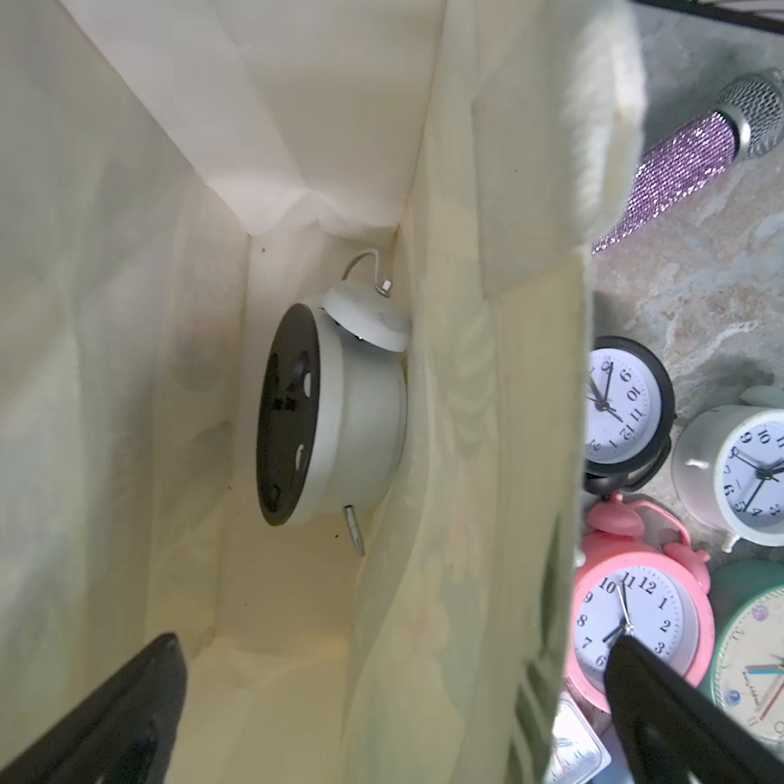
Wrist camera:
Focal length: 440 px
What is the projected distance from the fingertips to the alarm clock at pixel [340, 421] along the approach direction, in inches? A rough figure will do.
Along the gripper's pointing direction, the alarm clock at pixel [340, 421] lies ahead of the fingertips by 5 inches.
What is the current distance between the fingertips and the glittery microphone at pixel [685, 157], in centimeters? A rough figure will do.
The gap from the gripper tips to the glittery microphone at pixel [685, 157] is around 33 centimeters.
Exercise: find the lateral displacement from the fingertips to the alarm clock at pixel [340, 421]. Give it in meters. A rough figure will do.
The lateral shift required before the jaws line up with the alarm clock at pixel [340, 421] is 0.03 meters left.
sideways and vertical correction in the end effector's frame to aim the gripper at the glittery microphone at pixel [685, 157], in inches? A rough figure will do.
The alignment correction needed for the glittery microphone at pixel [685, 157] in the gripper's frame is 7 inches right and 4 inches up.
